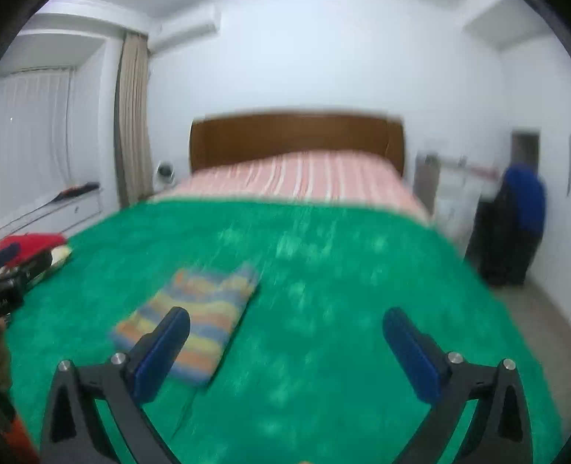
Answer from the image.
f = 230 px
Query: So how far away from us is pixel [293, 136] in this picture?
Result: I'd say 177.8 cm.
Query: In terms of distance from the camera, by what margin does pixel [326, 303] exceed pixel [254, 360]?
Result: Looks like 10.9 cm.
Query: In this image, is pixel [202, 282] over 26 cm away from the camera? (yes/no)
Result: Yes
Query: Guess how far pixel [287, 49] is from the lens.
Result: Maybe 161.3 cm.
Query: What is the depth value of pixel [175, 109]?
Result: 203.5 cm, roughly.
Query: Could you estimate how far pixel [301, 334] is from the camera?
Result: 31.8 cm.
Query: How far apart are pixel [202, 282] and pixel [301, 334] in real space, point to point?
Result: Somewhere around 21.7 cm.
